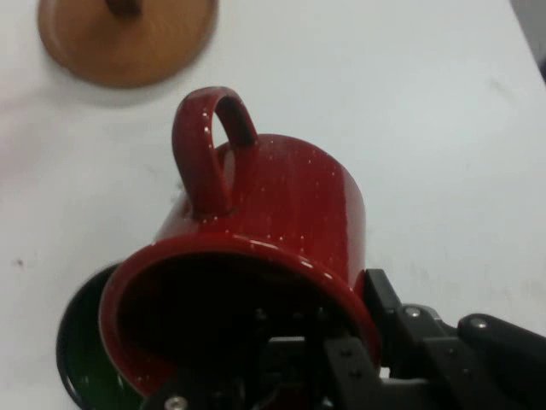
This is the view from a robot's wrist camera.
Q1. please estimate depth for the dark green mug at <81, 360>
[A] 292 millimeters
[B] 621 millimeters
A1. A

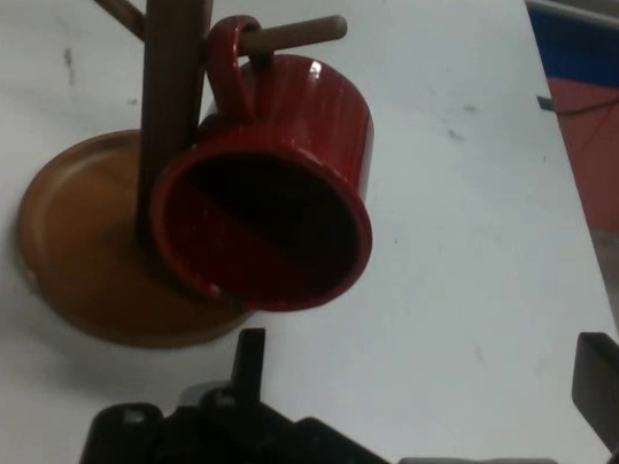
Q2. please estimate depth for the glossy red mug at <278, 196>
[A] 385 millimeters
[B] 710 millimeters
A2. A

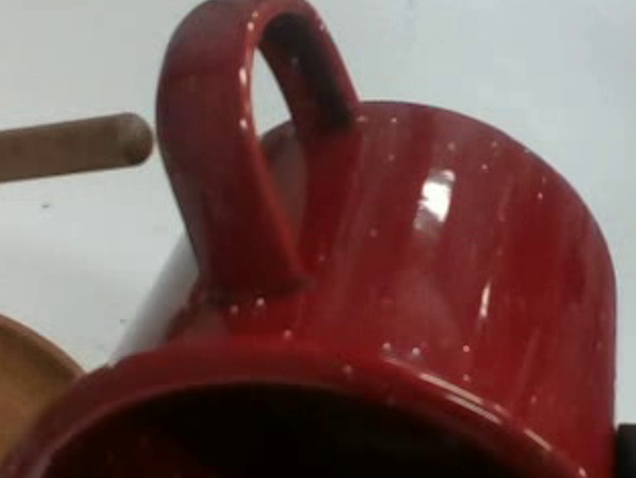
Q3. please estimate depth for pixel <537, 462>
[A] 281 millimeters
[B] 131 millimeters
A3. B

